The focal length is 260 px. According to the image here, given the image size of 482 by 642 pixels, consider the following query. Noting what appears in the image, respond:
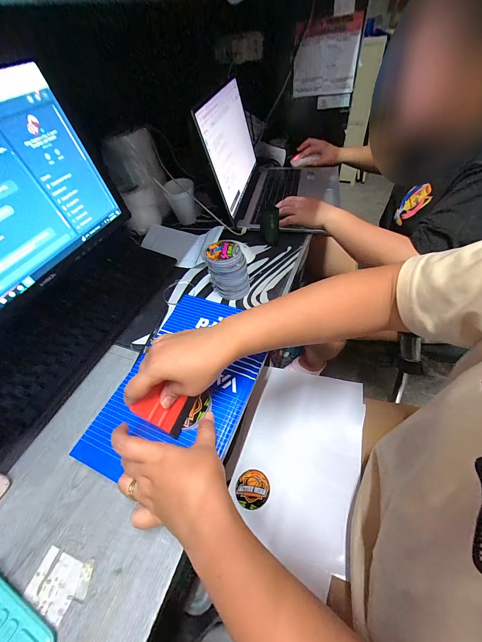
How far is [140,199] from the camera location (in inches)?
24.72

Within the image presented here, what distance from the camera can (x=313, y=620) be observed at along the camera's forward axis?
7.45 inches

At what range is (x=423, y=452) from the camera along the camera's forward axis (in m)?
0.244

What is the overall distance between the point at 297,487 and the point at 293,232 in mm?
519

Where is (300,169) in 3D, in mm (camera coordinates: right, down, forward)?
(186, -477, 817)

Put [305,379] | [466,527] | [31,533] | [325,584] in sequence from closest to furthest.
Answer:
[466,527] < [31,533] < [325,584] < [305,379]

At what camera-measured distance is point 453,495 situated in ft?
0.656

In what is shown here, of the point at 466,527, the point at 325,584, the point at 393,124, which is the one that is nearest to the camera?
the point at 466,527

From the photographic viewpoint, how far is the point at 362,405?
480mm

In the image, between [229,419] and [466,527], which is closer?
[466,527]

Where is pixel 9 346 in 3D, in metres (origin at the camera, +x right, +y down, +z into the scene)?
(-0.350, 0.038, 0.392)

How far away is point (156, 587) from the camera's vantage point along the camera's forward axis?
0.252 metres

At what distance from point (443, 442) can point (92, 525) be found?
1.205 ft

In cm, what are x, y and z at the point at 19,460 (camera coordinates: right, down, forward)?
(-29.5, 18.6, 34.6)

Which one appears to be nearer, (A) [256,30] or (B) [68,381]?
(B) [68,381]

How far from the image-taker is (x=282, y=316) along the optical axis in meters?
0.295

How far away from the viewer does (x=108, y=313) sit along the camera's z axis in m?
0.483

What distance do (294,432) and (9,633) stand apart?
405 millimetres

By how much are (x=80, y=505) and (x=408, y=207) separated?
2.692ft

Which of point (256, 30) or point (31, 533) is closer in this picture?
point (31, 533)

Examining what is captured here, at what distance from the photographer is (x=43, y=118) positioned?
41.6 cm

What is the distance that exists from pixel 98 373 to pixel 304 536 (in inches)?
16.06

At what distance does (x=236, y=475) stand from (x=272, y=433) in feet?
0.323
